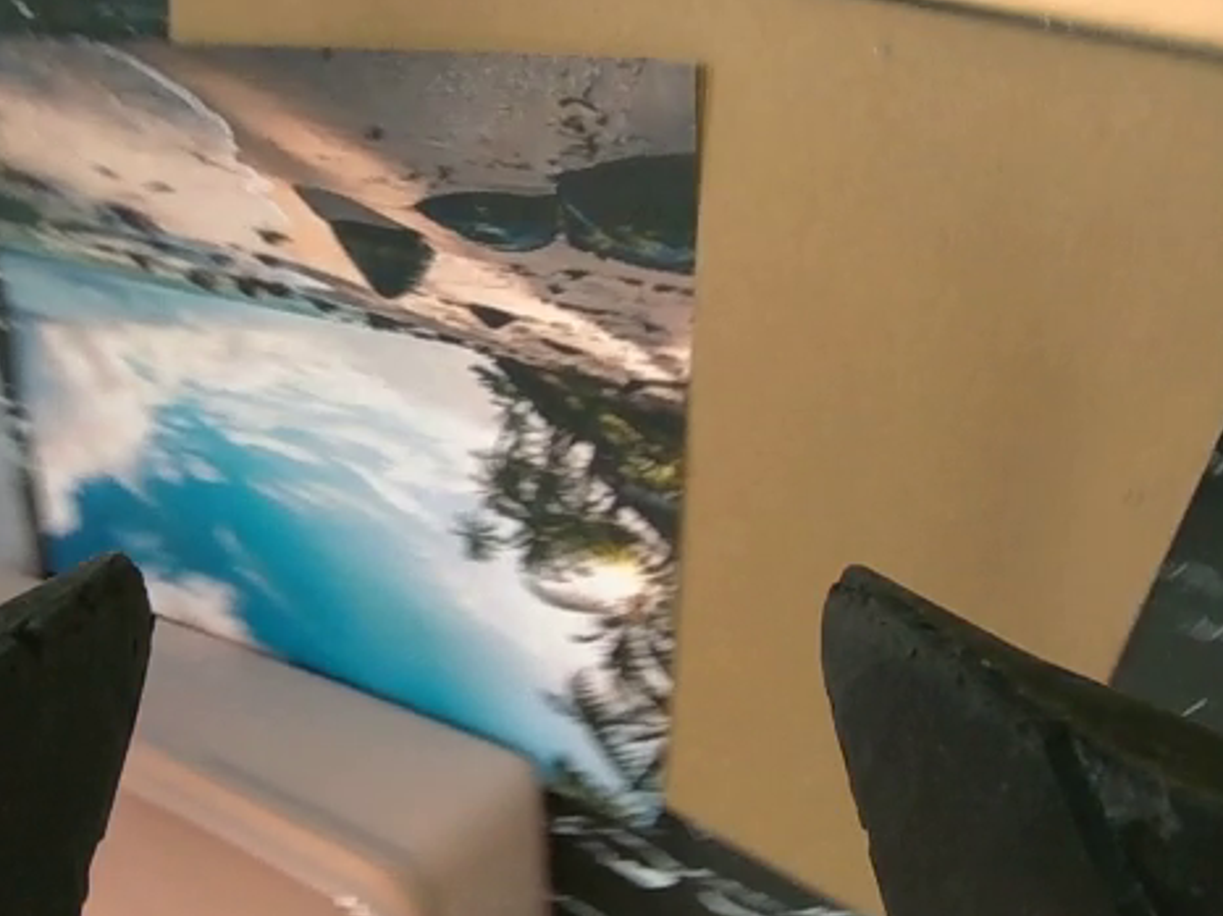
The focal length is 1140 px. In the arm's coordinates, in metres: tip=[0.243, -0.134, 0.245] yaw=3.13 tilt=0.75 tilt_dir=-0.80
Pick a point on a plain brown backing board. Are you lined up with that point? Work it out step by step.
Plain brown backing board: pixel (1016, 200)
Where the gripper would land if it went straight down: (921, 271)
Gap right in the picture ≈ 0.024 m
Gap up in the picture ≈ 0.023 m
Picture right, in the arm's axes = (cos(yaw), sin(yaw)) = (cos(3.13), sin(3.13)) = (-1.000, 0.012)
Picture up, in the arm's axes = (-sin(yaw), cos(yaw)) = (-0.012, -1.000)
Move = gap right · picture right + gap up · picture up = 0.024 · (-1.000, 0.012) + 0.023 · (-0.012, -1.000) = (-0.024, -0.023) m
Target = tip + move = (0.243, -0.134) + (-0.024, -0.023) = (0.219, -0.157) m
Length of the move = √((-0.024)² + (-0.023)²) = 0.033 m
Lined up (within 0.02 m)? 0.033 ≥ 0.02, so no
